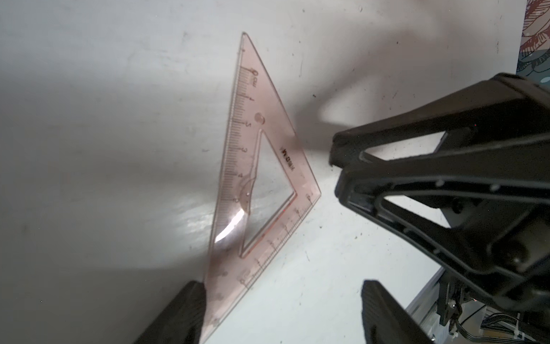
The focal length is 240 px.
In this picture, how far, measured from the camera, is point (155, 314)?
0.095 meters

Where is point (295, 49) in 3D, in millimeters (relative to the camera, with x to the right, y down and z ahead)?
(10, -53, 106)

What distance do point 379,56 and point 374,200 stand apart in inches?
3.80

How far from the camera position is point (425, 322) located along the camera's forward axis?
1.023 ft

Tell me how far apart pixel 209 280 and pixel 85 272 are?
44 millimetres

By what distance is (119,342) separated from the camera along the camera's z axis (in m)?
0.089

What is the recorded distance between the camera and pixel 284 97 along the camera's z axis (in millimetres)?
109

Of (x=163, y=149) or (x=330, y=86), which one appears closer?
(x=163, y=149)

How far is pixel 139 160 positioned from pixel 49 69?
0.031m

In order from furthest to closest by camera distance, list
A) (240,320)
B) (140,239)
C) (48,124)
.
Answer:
(240,320) > (140,239) > (48,124)

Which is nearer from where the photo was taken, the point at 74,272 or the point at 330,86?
the point at 74,272

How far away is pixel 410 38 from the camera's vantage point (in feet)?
0.559

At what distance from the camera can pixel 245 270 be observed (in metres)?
0.118

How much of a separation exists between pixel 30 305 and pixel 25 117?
0.049 m

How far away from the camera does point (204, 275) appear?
105mm

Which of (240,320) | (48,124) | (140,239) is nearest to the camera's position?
(48,124)

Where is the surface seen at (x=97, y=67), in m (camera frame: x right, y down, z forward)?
(-0.049, -0.027, 0.067)

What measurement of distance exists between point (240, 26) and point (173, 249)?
83 millimetres

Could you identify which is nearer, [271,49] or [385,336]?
[385,336]

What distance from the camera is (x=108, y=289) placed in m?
0.084

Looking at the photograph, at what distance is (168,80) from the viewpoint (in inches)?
3.08

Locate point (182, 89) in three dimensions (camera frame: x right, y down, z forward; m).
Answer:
(-0.031, -0.027, 0.081)

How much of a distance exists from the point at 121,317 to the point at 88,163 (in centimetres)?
5.2
